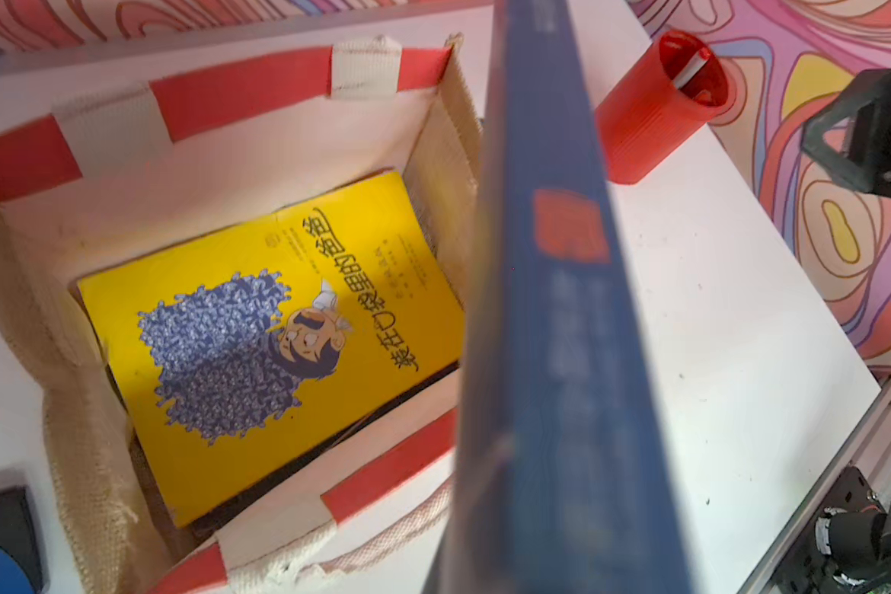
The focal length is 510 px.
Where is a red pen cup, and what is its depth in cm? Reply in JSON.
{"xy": [650, 114], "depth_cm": 58.2}
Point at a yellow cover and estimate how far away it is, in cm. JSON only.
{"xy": [264, 330], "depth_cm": 33.3}
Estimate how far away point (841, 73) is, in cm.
69.3
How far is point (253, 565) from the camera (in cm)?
18.0
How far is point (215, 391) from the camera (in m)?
0.310
